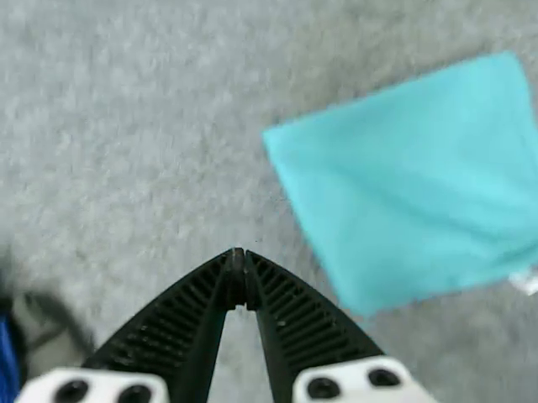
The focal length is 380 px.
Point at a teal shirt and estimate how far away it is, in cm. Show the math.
Pixel: (419, 176)
Opposite edges: (387, 89), (457, 290)
Size in pixels = sqrt((457 - 387)**2 + (290 - 89)**2) = 213 px
Physical size ~ 13.9 cm
Distance from the camera = focal length * physical size / size in pixels = 380 * 13.9 / 213 = 24.8 cm
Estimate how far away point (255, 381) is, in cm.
25.9
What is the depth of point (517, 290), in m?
0.257
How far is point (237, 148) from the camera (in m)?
0.270
